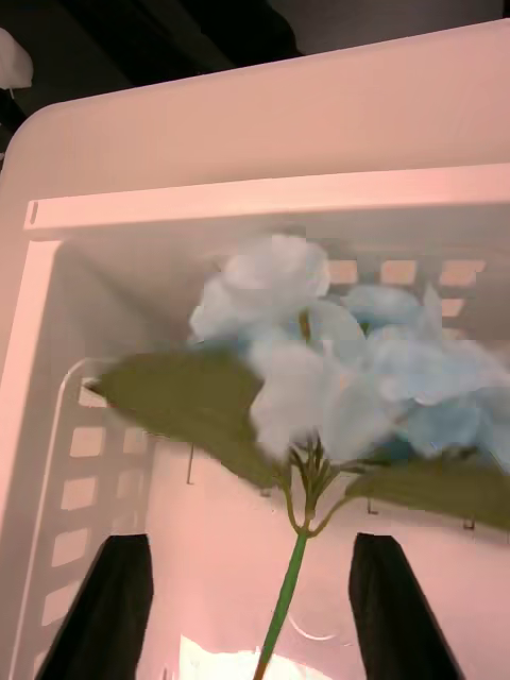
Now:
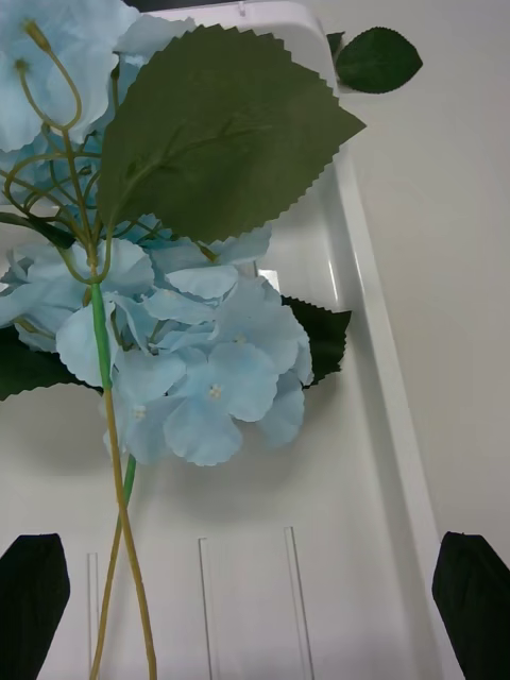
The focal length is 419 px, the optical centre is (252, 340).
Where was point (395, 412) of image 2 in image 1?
out of view
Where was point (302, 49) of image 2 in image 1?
out of view
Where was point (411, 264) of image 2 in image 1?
out of view
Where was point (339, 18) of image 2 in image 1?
out of view
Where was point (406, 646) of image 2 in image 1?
out of view
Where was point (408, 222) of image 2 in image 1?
out of view
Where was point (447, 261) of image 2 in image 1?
out of view
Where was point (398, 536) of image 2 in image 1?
out of view
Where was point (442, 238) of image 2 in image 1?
out of view
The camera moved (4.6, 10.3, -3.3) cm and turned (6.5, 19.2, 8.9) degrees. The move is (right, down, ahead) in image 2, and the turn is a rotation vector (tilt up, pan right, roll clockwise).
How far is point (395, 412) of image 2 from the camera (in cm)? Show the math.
Match in image 1: out of view, so can't triangulate
Depth by eye ≈ 21.7 cm
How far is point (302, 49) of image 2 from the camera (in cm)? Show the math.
Match in image 1: out of view, so can't triangulate
Depth by eye ≈ 19.6 cm
